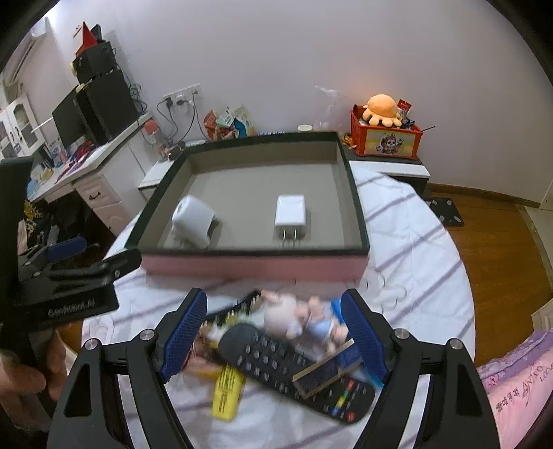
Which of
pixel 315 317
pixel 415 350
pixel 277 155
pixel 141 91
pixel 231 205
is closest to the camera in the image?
pixel 415 350

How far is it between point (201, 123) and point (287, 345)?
123.7cm

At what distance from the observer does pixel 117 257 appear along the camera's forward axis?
13.1cm

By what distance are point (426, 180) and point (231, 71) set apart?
1.09m

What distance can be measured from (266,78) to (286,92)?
12.3 cm

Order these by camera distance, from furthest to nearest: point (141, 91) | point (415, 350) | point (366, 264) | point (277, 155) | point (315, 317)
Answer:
point (141, 91)
point (277, 155)
point (366, 264)
point (315, 317)
point (415, 350)

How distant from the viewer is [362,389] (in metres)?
0.14

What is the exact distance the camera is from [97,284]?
0.319 ft

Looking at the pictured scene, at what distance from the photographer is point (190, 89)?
889 mm

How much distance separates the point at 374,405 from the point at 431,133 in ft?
4.49

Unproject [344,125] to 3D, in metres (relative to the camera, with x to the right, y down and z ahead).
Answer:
(0.385, -0.595, 0.982)

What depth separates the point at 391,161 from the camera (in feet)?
2.75

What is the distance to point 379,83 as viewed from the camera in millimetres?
752

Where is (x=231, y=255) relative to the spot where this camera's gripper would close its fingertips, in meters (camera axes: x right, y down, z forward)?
(-0.040, -0.019, 0.072)

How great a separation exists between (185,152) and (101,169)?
2.423 ft

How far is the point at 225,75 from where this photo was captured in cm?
82.9

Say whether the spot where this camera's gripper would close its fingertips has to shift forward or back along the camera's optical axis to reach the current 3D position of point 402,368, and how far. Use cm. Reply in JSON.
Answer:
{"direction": "back", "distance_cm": 7.6}

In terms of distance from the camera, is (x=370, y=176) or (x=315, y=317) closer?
(x=315, y=317)

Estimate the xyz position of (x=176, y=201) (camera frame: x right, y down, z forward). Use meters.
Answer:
(-0.165, -0.060, 0.338)

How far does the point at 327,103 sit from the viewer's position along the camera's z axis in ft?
2.71

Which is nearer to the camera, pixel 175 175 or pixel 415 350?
pixel 415 350

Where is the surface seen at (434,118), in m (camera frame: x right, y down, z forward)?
(0.923, -0.673, 0.804)

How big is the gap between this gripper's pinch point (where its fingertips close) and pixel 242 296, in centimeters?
10.6

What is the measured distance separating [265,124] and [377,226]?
100.8 centimetres

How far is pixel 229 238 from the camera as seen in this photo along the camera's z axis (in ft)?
0.90

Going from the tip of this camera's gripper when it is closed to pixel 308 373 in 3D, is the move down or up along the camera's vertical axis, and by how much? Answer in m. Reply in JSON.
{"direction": "down", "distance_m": 0.070}

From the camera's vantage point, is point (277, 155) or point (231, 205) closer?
point (231, 205)
